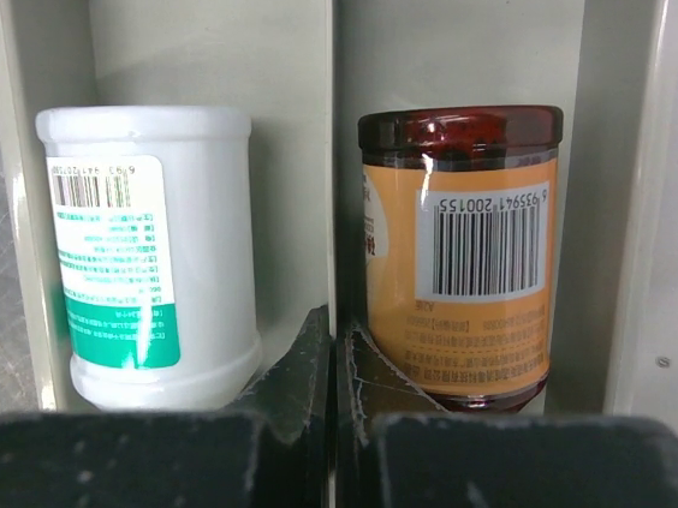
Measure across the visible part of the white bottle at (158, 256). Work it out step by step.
True size ≈ 4.1 cm
Opposite edges: (60, 261), (251, 253)
Apparent size = √((251 - 60)² + (261 - 253)²) = 191 px
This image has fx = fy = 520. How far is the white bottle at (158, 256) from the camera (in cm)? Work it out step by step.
Depth = focal length × true size / apparent size = 520 × 4.1 / 191 = 11.2 cm
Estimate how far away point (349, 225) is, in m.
0.151
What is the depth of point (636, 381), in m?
0.230
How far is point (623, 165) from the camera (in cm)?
12.7
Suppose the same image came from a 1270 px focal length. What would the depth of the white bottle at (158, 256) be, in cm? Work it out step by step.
Depth = focal length × true size / apparent size = 1270 × 4.1 / 191 = 27.3 cm
